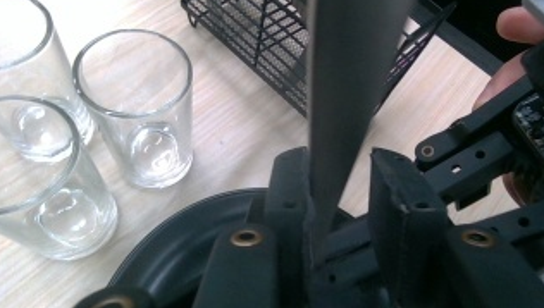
Is the point at (150,167) set back farther from the camera than the point at (62,19)? (Y/N)
=> N
What's the as-the-crow-flies distance from the point at (219,269) to the point at (150,167) in centimetres? Just the number.
=> 21.5
please estimate depth for the point at (295,260)
Measure in centimetres. Just the number.
=> 7.6
I'd like the distance from the camera to the point at (219,269). Measure in centimetres. Just the number.
=> 6.4
